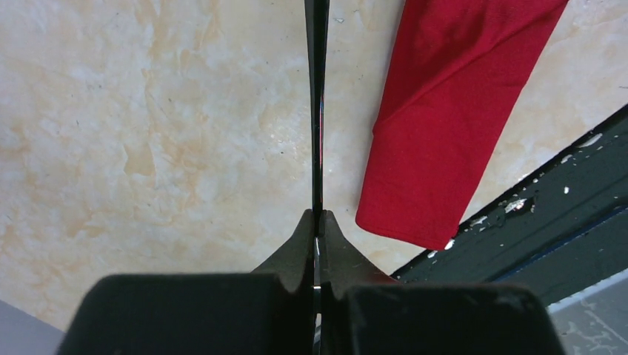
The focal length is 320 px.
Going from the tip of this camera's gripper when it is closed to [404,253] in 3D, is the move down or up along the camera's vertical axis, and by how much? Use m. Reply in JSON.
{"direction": "down", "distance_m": 0.049}

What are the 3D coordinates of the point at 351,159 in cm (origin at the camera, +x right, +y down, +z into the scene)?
(2.5, -1.4, 25.0)

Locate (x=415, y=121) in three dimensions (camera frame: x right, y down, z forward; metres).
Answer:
(0.064, -0.037, 0.211)

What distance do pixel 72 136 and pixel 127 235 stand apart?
10.8 centimetres

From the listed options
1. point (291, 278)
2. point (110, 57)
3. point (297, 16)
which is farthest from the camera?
point (110, 57)

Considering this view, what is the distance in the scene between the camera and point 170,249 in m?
0.32

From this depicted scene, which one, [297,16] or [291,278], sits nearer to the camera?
[291,278]

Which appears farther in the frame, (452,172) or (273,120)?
(273,120)

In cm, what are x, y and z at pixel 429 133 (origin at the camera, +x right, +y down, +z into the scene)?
(7.4, -3.0, 21.4)

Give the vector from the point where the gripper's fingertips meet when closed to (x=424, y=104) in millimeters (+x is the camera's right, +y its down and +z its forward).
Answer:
(68, -66, 56)

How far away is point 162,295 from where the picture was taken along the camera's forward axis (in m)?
0.03

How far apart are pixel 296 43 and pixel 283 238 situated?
170 millimetres

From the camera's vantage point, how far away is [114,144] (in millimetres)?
272

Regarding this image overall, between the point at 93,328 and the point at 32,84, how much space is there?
32.0 cm

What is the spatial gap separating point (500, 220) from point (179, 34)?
28.1 centimetres

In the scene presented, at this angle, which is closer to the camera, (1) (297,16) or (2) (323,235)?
(2) (323,235)

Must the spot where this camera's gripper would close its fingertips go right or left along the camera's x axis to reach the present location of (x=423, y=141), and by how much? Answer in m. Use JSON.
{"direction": "right", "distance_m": 0.071}

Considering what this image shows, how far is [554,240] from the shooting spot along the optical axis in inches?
10.18

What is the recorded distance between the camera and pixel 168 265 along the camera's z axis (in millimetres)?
336

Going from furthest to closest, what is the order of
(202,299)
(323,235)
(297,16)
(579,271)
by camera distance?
1. (579,271)
2. (297,16)
3. (323,235)
4. (202,299)

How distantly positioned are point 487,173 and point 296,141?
0.15 meters

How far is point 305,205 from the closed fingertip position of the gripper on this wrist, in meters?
0.13

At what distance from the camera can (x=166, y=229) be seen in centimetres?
31.1

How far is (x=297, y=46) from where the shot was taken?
21.6cm

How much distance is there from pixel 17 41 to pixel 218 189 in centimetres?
18.3

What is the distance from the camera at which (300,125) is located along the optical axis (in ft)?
0.79

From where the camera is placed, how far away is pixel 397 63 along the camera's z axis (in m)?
0.20
